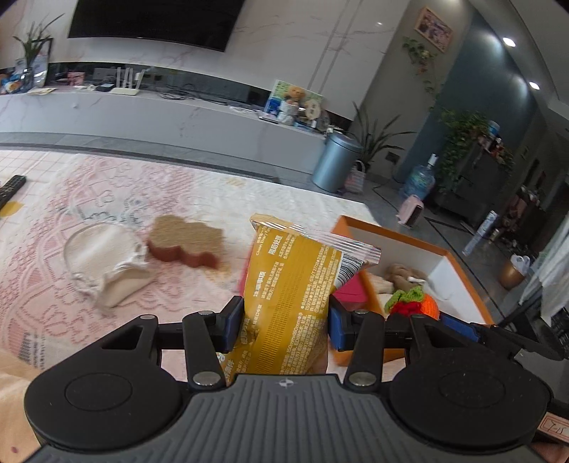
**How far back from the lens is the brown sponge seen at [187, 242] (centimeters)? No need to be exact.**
~37 centimeters

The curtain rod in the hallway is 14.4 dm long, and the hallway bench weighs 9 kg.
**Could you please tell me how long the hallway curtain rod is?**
The hallway curtain rod is 14.4 dm long.

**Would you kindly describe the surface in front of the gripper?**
It is a pale surface with a pinkish, lace-like pattern.

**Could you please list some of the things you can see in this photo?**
Yellow packet, black gripper, open box, brown pad, potted plants, dark screen

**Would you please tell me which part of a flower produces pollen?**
The anther

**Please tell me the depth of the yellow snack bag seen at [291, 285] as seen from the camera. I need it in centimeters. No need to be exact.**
~13 centimeters

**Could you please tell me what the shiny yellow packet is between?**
The shiny yellow packet is between the two black gripper fingers.

